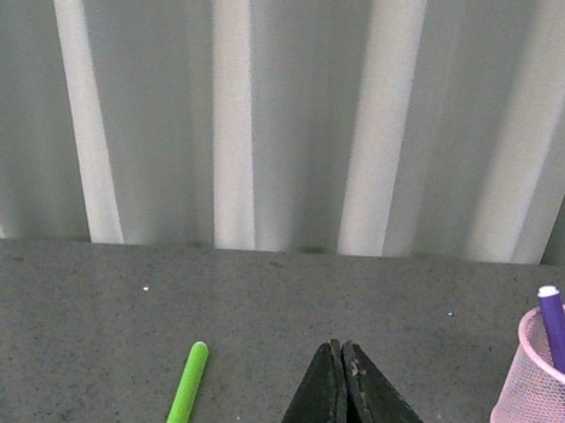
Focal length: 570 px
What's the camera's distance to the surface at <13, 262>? 60.9 cm.
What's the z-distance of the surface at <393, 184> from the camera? 61.0 cm.
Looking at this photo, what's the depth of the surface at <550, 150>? 58.8 cm.
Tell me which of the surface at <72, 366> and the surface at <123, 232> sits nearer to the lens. The surface at <72, 366>.
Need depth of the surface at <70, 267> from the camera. 60.9 cm.
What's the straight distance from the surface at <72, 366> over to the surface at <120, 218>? 19.7 cm.
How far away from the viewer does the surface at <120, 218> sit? 62.8 cm.
